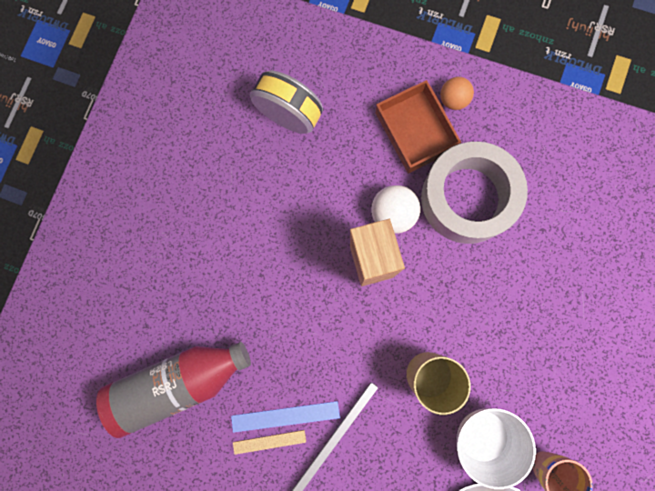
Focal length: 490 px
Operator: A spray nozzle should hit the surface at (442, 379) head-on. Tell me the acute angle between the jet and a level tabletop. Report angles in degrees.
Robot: 90 degrees.
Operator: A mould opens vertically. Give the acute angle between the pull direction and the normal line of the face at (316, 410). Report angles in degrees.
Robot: 0 degrees.
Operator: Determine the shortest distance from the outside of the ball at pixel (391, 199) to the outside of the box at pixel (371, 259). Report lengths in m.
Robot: 0.007 meters.
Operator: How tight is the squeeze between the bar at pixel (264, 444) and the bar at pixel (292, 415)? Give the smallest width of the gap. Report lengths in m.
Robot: 0.008 meters.
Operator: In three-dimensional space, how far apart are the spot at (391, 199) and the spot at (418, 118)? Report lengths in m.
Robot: 0.134 meters.
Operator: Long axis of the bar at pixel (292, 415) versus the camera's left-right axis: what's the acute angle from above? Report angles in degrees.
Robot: 8 degrees.
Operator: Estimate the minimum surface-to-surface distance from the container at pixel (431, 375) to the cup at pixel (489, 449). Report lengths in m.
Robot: 0.022 meters.
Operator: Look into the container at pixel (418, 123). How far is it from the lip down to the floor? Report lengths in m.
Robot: 0.024 meters.
